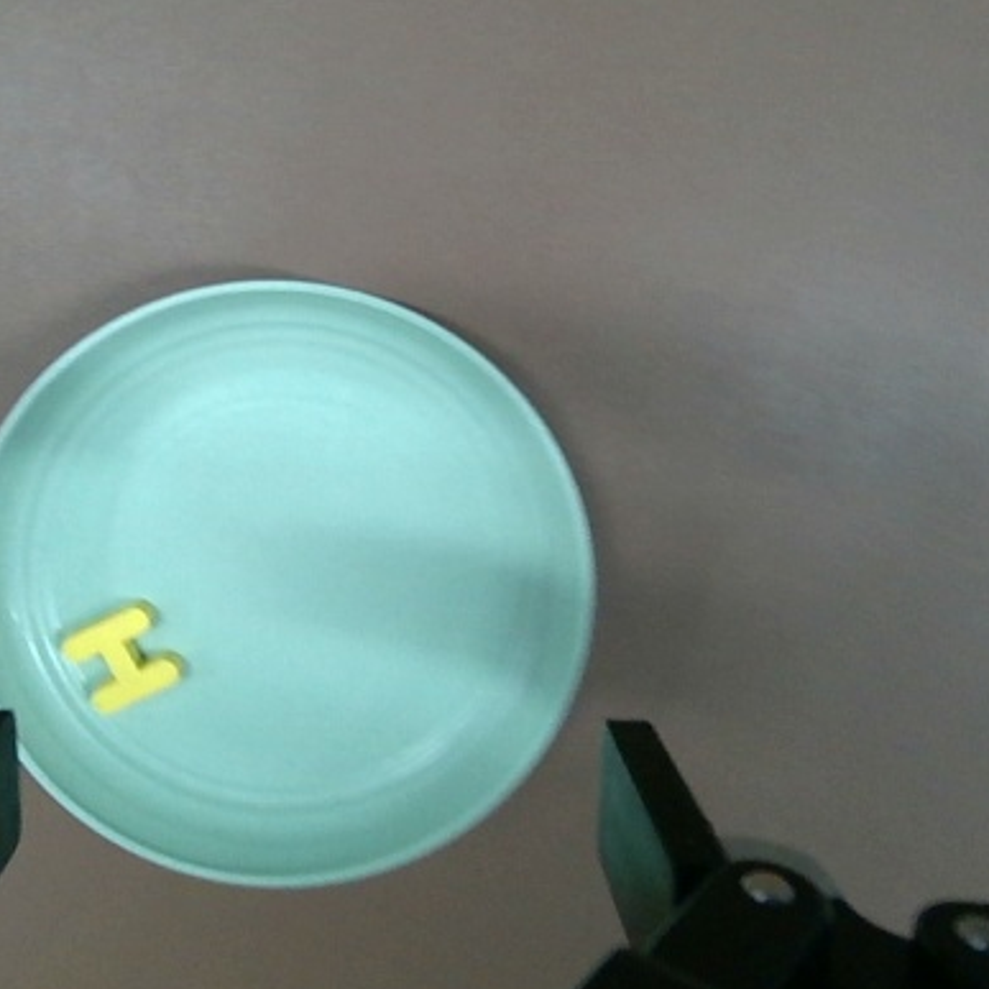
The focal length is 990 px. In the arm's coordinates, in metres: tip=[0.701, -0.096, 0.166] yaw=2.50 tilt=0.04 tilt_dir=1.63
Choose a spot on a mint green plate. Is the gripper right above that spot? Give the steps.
Mint green plate: pixel (295, 466)
Going straight down, the gripper lands at: (328, 519)
Error right in the image: about -0.010 m
Error up in the image: about 0.019 m
Image right, in the arm's axes = (cos(yaw), sin(yaw)) = (cos(2.50), sin(2.50)) = (-0.801, 0.598)
Image up, in the arm's axes = (-sin(yaw), cos(yaw)) = (-0.598, -0.801)
Move = error right * image right + error up * image up = -0.010 * (-0.801, 0.598) + 0.019 * (-0.598, -0.801) = (-0.003, -0.021) m
Goal = tip + move = (0.701, -0.096) + (-0.003, -0.021) = (0.698, -0.117) m
Length of the move = sqrt((-0.003)^2 + (-0.021)^2) = 0.021 m
Lined up (within 0.02 m)? 0.021 >= 0.02, so no
